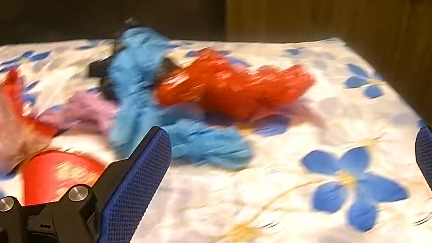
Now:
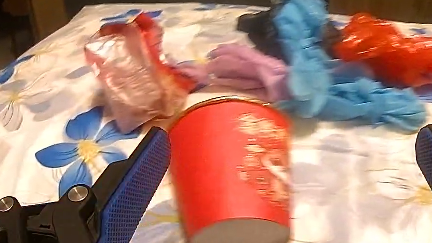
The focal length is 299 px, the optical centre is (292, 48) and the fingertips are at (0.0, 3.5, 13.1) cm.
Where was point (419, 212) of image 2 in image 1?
out of view
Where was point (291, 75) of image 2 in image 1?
[116, 121]
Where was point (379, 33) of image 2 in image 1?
[199, 75]
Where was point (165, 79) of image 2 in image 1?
[26, 129]
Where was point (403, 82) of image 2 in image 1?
[237, 117]
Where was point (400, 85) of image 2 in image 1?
[231, 121]
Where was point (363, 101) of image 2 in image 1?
[182, 143]
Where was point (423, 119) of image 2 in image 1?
[249, 156]
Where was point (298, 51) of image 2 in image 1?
[125, 97]
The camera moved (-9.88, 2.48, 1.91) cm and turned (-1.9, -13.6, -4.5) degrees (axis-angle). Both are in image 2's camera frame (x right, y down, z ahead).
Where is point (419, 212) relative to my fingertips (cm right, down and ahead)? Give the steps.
Match in image 1: out of view, so can't triangulate
Depth ≈ 16.5 cm
Right of the camera ≈ 8.5 cm
Down from the camera ≈ 11.0 cm
Offset = (right, down, depth) - fingertips = (8.5, 11.0, 16.5) - (0.0, 3.5, 13.1) = (8.5, 7.5, 3.4) cm
Between the fingers? no
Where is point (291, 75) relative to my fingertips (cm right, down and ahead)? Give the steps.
Match in image 1: (116, 121)
Lens distortion: too large to triangulate
Depth ≈ 23.0 cm
Right of the camera = (x - centre x) · depth / focal length = (291 - 292) · 23.0 / 299 = -0.1 cm
Down from the camera = (y - centre y) · depth / focal length = (75 - 48) · 23.0 / 299 = 2.1 cm
Offset = (right, down, depth) - fingertips = (-0.1, 2.1, 23.0) - (0.0, 3.5, 13.1) = (-0.1, -1.4, 9.9) cm
Between the fingers? no
